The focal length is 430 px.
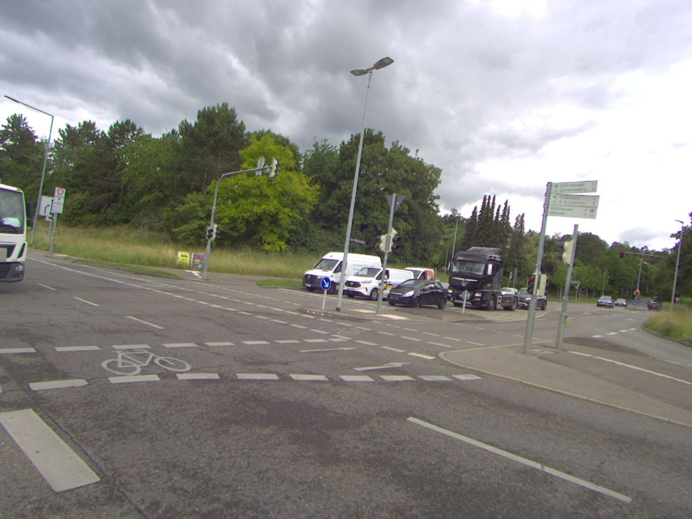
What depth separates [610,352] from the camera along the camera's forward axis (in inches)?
473

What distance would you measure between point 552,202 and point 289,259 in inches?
1287

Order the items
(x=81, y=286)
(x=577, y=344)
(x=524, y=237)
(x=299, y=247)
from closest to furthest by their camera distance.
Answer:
(x=577, y=344) < (x=81, y=286) < (x=299, y=247) < (x=524, y=237)

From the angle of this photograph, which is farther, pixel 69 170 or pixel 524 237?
pixel 524 237

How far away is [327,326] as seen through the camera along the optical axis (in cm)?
1109

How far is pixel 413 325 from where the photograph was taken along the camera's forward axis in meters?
13.8

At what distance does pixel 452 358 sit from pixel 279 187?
3691 cm

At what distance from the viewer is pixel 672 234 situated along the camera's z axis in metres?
36.2

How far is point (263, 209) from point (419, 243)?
72.9 feet

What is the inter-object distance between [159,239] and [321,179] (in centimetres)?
2027

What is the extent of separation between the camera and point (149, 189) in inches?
2243

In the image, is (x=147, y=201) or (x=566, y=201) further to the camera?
(x=147, y=201)

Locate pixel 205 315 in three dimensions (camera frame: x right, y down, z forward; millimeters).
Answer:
(-3476, 1337, 10623)

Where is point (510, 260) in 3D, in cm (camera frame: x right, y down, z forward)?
(3007, 22, 7730)

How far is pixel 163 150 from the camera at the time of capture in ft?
155

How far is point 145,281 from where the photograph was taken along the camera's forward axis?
19.1 meters

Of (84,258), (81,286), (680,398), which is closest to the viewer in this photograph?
(680,398)

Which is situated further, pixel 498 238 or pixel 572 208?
pixel 498 238

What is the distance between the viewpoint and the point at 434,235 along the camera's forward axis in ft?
217

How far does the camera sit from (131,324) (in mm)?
8285

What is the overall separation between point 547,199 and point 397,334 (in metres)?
4.82

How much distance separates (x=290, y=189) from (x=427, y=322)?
31164mm

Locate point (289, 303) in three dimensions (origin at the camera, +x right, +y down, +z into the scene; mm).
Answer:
(-2118, 1632, 16231)
